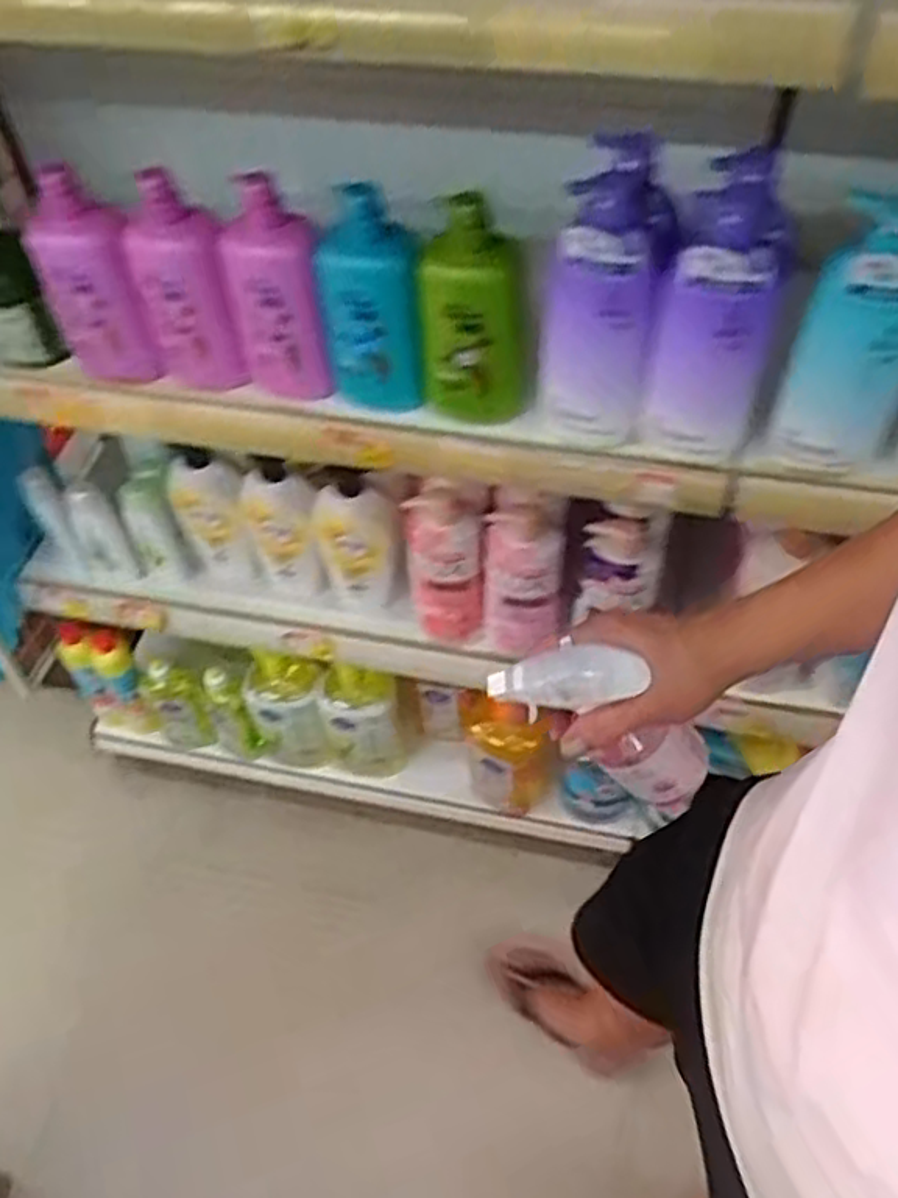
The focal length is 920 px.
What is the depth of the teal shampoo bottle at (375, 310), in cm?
80.9
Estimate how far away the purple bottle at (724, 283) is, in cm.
75.2
